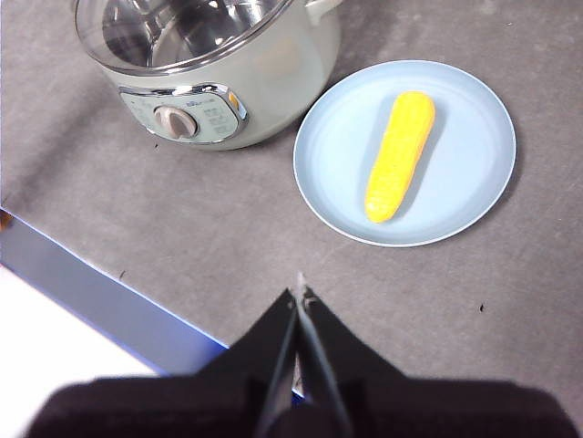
range to the steamer near (274,82): 0.38 m
spatial distance the corn near (400,158) to the plate near (465,174): 0.07 m
distance camera to point (250,152): 0.45 m
3D distance between the steamer near (274,82) and point (250,152): 0.10 m
sensor-to-corn near (400,158) distance: 0.36 m
